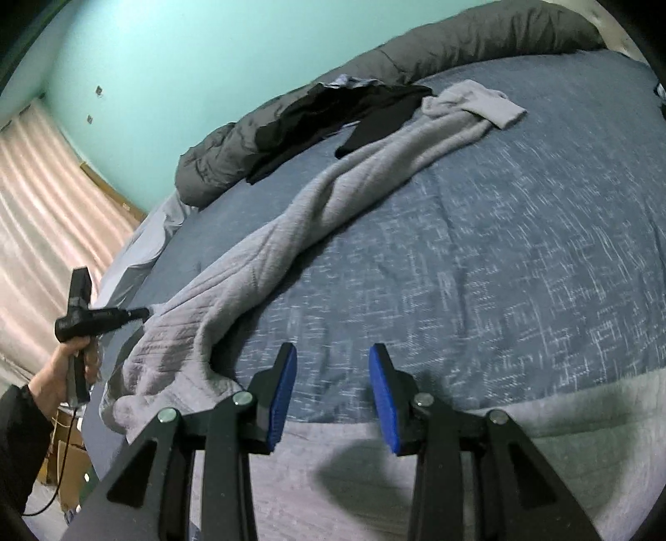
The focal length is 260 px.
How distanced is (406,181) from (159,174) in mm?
1688

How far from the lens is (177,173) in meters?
0.85

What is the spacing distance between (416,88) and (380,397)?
610 mm

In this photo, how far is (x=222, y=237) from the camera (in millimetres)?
523

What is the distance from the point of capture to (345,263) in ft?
0.78

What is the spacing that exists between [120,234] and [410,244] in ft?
6.34

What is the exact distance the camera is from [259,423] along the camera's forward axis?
70 millimetres

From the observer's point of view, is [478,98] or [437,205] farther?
[478,98]

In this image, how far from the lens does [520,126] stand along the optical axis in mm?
215

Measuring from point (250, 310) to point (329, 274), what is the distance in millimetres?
105

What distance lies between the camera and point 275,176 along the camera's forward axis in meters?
0.59

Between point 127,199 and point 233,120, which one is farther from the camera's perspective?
point 127,199

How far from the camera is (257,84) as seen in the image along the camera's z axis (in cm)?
85.0

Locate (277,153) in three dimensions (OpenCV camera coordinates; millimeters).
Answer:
(-152, -355, 619)

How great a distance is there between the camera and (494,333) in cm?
13.0

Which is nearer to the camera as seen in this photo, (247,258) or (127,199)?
(247,258)

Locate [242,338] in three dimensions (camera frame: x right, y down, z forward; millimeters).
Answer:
(-97, 59, 257)

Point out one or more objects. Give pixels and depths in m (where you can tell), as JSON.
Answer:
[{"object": "black garment", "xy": [333, 112], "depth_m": 0.532}, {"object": "rolled dark-grey duvet", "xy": [458, 37]}, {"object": "paler grey cloth band", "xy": [374, 478]}, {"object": "curtain", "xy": [42, 207]}, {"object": "blue bedspread", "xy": [499, 229], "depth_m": 0.165}, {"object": "long light-grey garment", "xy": [291, 220], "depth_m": 0.254}]
